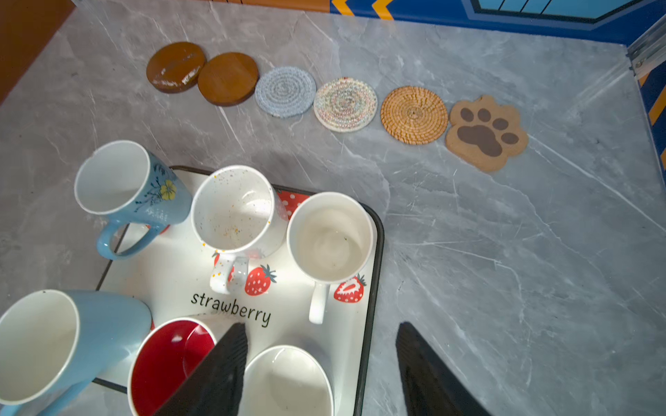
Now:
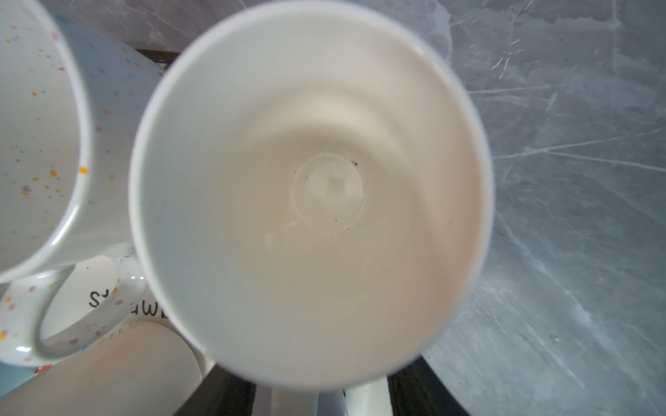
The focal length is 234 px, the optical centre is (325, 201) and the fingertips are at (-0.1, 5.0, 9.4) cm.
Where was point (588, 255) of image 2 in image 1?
[458, 297]
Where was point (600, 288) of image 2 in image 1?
[466, 316]
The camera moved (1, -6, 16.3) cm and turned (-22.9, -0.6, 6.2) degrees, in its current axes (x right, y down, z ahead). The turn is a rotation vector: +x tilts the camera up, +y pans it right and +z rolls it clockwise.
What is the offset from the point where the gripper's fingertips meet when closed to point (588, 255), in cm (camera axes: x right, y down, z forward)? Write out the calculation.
In image 1: (458, 297)
Lens distortion: small
Corrected for the turn = (458, 297) rotated by (22.9, 0.6, -6.2) degrees = (457, 185)
Disparity in x = 457 - 588 = -131 px
Pixels from centre = 457 - 325 = 132 px
Depth = (focal length * move right - pixels from centre * move ahead) / disparity = (234 * 1 - 132 * 16.3) / (-131) = (234 - 2151.6) / (-131) = -1917.6 / (-131) = 14.6 cm
Right of the camera ~ 16.5 cm
Down from the camera ~ 3.2 cm
From the fingertips = (right, down, depth) - fingertips = (16.5, 3.2, 14.6) - (-0.1, 5.0, 9.4) = (16.6, -1.8, 5.2) cm
Between the fingers? no
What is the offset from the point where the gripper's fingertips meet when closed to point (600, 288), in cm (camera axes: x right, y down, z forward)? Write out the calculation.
In image 1: (466, 316)
Lens distortion: small
Corrected for the turn = (466, 316) rotated by (22.9, 0.6, -6.2) degrees = (462, 201)
Disparity in x = 462 - 600 = -138 px
Pixels from centre = 462 - 325 = 137 px
Depth = (focal length * move right - pixels from centre * move ahead) / disparity = (234 * 1 - 137 * 16.3) / (-138) = (234 - 2233.1) / (-138) = -1999.1 / (-138) = 14.5 cm
Right of the camera ~ 17.1 cm
Down from the camera ~ 5.1 cm
From the fingertips = (right, down, depth) - fingertips = (17.1, 5.1, 14.5) - (-0.1, 5.0, 9.4) = (17.2, 0.1, 5.1) cm
Between the fingers? no
